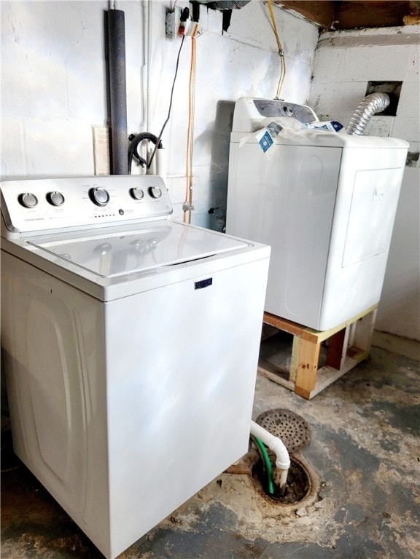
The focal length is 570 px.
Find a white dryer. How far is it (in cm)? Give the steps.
Pixel: (313, 213)
Edges: (276, 102), (348, 318)
Size in pixels = sqrt((348 - 276)^2 + (318 - 102)^2) = 228 px
Real size ≈ 117.4 cm
Depth = focal length * real size / size in pixels = 570 * 117.4 / 228 = 293.5 cm
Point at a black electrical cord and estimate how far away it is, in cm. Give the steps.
Pixel: (169, 109)
Edges: (147, 170), (184, 35)
Size in pixels = sqrt((184 - 147)^2 + (170 - 35)^2) = 140 px
Real size ≈ 67.3 cm
Depth = focal length * real size / size in pixels = 570 * 67.3 / 140 = 274.0 cm
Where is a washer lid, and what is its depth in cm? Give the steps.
Pixel: (137, 247)
Edges: (32, 245), (246, 243)
Size in pixels = sqrt((246 - 32)^2 + (245 - 243)^2) = 214 px
Real size ≈ 79.3 cm
Depth = focal length * real size / size in pixels = 570 * 79.3 / 214 = 211.2 cm
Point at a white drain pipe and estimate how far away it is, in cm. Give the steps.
Pixel: (277, 450)
Edges: (254, 421), (285, 488)
Size in pixels = sqrt((285 - 254)^2 + (488 - 421)^2) = 74 px
Real size ≈ 31.6 cm
Depth = focal length * real size / size in pixels = 570 * 31.6 / 74 = 243.4 cm
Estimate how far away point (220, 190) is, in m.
3.29
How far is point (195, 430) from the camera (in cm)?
220.6
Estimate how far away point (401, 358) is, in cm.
358.2
